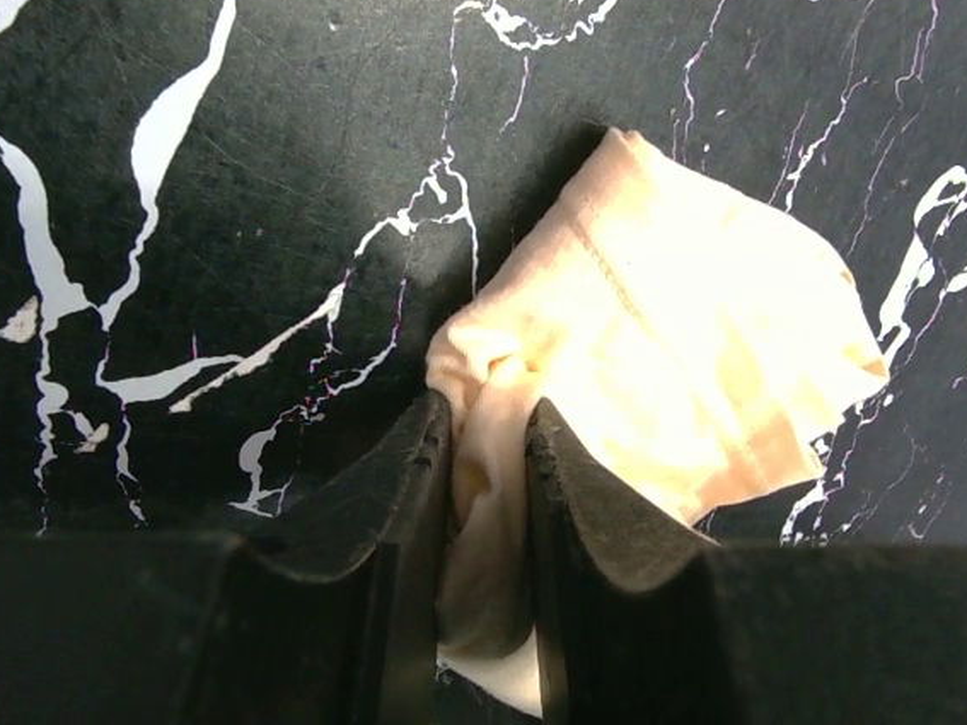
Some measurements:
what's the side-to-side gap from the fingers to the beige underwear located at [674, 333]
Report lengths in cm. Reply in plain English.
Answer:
Close to 3.8 centimetres right.
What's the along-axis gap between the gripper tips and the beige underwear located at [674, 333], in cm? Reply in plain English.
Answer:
It's 1.0 centimetres.
